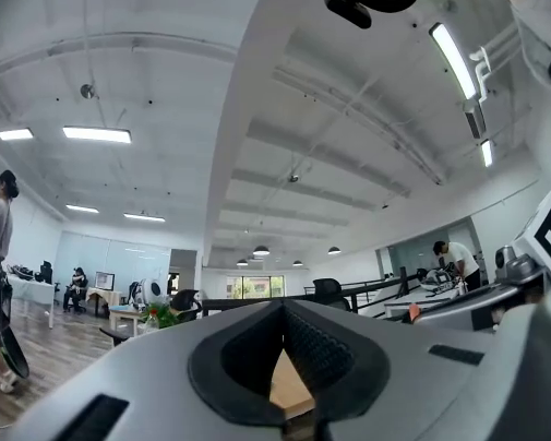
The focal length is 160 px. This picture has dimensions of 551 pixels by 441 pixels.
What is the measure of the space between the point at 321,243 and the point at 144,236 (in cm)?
734.6

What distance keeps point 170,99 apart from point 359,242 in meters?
7.419

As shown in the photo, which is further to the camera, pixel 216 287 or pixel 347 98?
pixel 216 287

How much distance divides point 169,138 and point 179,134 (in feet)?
0.792

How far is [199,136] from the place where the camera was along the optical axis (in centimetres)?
289.3

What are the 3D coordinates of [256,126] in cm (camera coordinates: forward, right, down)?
(274.9, -34.4, -170.7)

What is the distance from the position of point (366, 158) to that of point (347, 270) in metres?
4.835

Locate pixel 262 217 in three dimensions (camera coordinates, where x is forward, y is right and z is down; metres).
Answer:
(6.032, -0.483, -0.102)

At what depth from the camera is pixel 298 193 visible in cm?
483.2

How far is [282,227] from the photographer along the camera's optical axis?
6.917m

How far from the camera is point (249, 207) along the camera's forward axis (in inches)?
214.28

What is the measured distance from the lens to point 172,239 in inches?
210.96

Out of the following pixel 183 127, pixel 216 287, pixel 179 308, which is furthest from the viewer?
pixel 216 287

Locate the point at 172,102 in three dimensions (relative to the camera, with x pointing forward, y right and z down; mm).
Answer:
(2137, -1692, -1942)

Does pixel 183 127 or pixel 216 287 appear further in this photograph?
pixel 216 287

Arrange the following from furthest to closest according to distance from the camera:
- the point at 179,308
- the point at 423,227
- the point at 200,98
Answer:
the point at 423,227 > the point at 200,98 > the point at 179,308

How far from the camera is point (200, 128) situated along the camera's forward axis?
2.710m

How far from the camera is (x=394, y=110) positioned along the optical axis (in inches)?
82.38

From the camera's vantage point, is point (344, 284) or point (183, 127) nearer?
point (183, 127)

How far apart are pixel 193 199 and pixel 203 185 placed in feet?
2.900

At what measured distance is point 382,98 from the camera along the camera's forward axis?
1.945 metres

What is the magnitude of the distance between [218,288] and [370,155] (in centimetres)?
685.9

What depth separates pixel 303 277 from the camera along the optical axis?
761.8cm
